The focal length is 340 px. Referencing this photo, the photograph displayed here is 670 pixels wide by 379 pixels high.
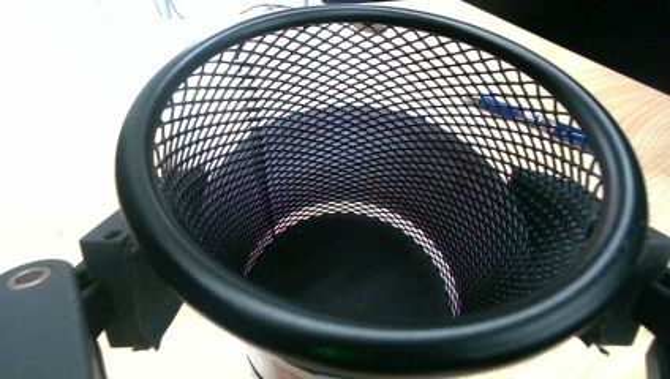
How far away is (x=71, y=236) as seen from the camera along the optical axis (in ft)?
0.63

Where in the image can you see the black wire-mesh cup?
[380,196]

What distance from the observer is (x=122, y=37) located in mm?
371

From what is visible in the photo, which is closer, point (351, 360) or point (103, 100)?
point (351, 360)

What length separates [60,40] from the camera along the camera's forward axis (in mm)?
351

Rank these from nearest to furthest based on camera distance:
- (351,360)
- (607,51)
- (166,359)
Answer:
(351,360) < (166,359) < (607,51)

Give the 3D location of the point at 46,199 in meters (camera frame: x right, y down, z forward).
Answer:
(-0.176, 0.007, 0.208)

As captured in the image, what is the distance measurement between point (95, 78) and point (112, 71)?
0.054 ft

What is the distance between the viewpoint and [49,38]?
351 millimetres

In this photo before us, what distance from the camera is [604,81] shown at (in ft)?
1.39

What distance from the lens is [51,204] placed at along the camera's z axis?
0.676 ft

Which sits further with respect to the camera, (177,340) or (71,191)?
(71,191)

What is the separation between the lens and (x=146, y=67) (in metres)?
0.33

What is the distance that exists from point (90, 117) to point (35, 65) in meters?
0.11

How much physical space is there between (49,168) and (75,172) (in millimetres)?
18

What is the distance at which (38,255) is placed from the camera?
182 millimetres

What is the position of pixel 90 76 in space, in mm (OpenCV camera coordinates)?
(-221, -102, 309)

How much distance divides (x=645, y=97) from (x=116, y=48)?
59.7 centimetres
